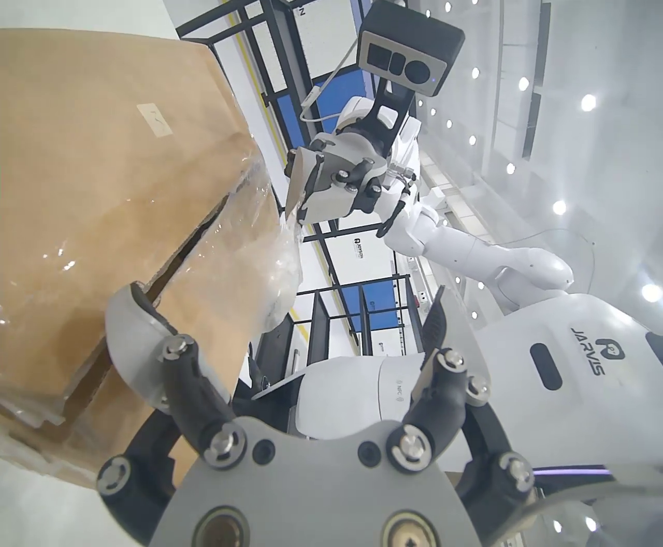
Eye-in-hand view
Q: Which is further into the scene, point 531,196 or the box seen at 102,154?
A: point 531,196
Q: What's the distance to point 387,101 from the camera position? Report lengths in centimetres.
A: 22.7cm
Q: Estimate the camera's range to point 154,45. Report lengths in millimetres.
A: 159mm
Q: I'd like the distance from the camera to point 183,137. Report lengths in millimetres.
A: 173mm
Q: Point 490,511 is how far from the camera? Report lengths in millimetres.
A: 53mm
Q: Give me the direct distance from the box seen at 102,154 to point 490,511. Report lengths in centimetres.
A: 19.4cm
